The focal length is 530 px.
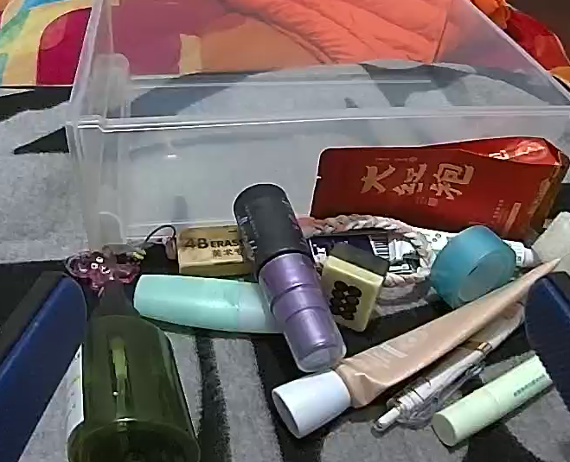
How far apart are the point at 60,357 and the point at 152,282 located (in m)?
0.121

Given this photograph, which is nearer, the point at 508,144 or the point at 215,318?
the point at 215,318

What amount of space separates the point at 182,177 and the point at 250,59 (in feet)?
0.545

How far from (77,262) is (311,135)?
122 millimetres

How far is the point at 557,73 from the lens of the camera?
0.677 metres

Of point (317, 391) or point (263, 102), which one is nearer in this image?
point (317, 391)

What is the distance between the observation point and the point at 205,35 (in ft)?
1.117

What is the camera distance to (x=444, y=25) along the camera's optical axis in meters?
0.370

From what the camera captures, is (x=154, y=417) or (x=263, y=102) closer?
(x=154, y=417)

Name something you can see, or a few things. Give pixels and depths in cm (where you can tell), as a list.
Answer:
- red packet (437,182): 25.7 cm
- green bottle (130,398): 15.0 cm
- purple bottle (294,286): 20.5 cm
- clear plastic bin (307,51)
- beige tube (428,346): 20.3 cm
- teal tape roll (473,264): 22.1 cm

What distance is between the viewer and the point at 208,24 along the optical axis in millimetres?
334

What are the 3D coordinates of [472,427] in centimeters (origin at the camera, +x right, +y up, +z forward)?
(7.1, -7.9, 18.9)

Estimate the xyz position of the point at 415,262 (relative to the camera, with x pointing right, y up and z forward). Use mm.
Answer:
(61, -16, 246)

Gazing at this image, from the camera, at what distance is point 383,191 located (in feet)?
0.842

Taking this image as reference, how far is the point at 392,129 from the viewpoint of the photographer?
23.5cm

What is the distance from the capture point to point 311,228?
259mm

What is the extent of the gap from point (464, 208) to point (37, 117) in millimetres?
260

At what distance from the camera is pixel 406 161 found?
0.245 m
